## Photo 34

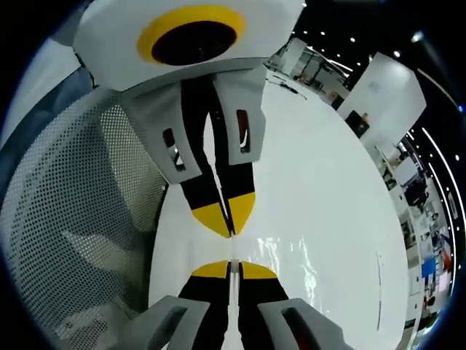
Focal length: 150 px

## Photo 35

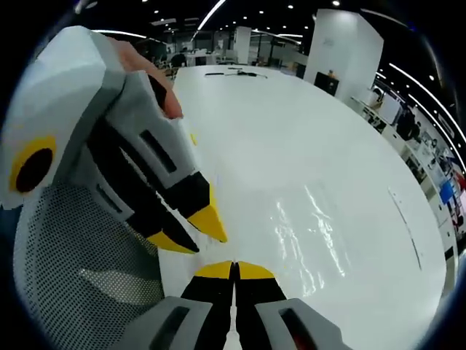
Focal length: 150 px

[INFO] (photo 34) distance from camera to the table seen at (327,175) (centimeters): 38.7
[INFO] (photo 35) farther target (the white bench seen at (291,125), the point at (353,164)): white bench seen at (291,125)
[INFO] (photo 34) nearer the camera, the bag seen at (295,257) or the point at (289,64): bag seen at (295,257)
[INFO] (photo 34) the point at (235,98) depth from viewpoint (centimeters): 7.1
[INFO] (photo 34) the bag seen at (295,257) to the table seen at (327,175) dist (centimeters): 28.4
